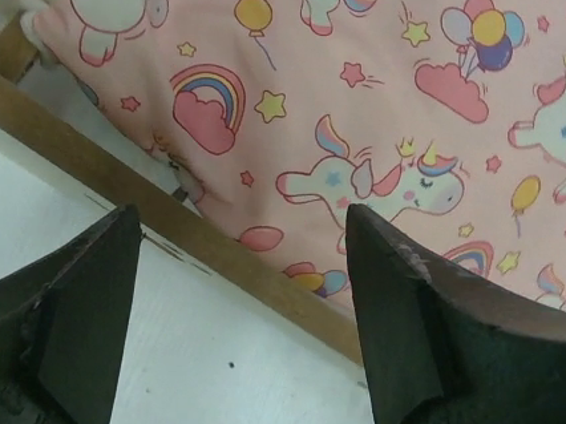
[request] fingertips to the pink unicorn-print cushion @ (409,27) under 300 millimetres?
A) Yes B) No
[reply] A)
